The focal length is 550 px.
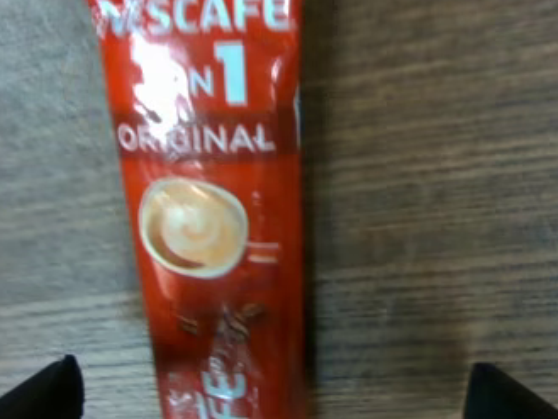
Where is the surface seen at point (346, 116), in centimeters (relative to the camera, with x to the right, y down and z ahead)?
(1.1, -1.5, 8.7)

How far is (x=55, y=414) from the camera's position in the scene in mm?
85

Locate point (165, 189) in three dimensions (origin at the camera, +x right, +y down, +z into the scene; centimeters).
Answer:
(-1.7, -0.3, 8.1)

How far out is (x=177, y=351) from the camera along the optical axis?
0.09m

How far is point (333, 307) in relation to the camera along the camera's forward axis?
101 mm

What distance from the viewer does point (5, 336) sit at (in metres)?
0.12

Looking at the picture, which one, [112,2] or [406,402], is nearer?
[112,2]

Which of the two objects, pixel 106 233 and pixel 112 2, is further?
pixel 106 233

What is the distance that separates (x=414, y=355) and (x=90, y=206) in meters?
0.07

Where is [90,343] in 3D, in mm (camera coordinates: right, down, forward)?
(-38, 27, 112)

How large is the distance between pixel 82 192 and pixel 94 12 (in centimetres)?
3.5

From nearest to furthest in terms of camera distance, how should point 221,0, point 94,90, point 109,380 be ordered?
point 221,0 < point 94,90 < point 109,380

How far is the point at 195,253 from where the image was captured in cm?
8.4

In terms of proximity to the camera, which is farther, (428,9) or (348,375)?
(348,375)

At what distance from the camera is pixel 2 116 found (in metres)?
0.10

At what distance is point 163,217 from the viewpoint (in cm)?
8.2

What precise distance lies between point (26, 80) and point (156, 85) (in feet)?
0.10

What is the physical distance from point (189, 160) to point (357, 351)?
5.0cm

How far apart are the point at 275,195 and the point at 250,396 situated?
0.04m

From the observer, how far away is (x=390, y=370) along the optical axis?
0.340 feet

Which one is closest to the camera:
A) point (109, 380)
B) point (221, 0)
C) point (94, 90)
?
point (221, 0)

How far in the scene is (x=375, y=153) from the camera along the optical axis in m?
0.09

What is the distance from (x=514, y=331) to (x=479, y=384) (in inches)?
0.52
